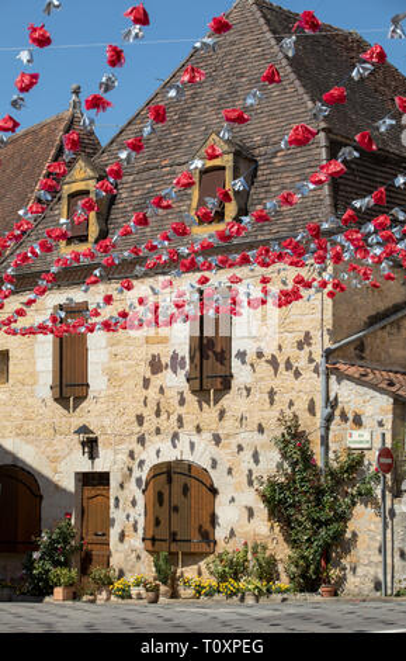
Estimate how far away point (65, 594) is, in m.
20.125
